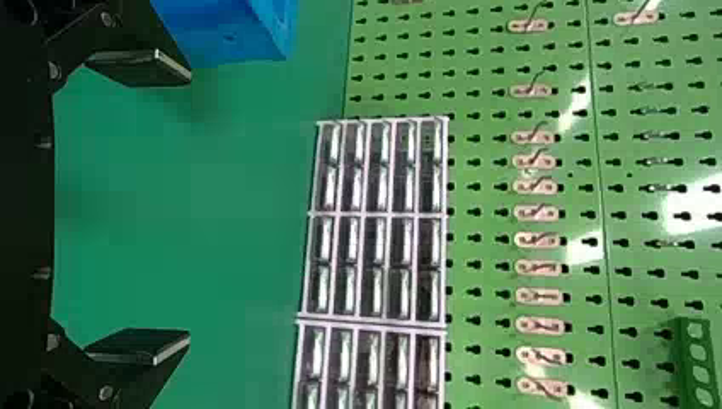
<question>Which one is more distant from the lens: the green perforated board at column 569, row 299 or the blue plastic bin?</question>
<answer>green perforated board</answer>
